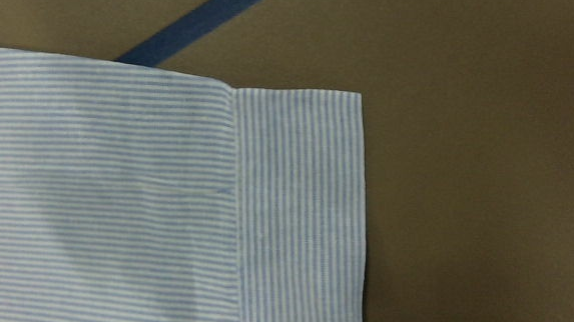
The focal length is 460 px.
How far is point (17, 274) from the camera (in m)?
0.179
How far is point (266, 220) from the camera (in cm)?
16.4
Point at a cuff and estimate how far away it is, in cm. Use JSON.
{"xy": [302, 205], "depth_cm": 16.3}
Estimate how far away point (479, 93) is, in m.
0.155
